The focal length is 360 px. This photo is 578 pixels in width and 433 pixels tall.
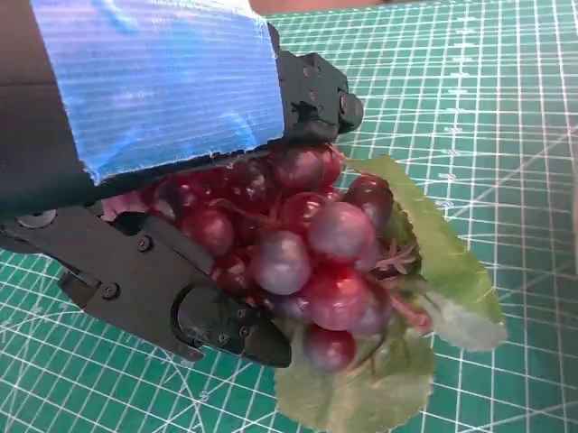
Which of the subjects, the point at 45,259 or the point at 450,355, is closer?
the point at 450,355

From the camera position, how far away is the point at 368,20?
0.28 metres

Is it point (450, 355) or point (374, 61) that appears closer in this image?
point (450, 355)

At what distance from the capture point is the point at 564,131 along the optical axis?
172 mm

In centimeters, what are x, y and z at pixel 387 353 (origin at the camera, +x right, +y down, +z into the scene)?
(3.2, 4.3, 11.1)

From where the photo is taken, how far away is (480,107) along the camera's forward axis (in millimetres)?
193

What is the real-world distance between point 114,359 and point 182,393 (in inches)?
1.49

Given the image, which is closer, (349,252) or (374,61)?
(349,252)

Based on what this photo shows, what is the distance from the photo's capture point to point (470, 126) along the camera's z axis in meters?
0.19

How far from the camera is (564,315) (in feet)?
0.41

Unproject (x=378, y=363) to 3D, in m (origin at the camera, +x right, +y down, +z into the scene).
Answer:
(0.029, 0.046, 0.111)

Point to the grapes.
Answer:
[312, 239]

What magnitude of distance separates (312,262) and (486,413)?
0.08 meters

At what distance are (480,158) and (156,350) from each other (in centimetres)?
17.5

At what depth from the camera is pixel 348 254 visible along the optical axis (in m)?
0.10

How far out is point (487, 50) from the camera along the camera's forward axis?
22.0 centimetres

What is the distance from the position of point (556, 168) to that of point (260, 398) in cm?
16.3

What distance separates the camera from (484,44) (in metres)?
0.22
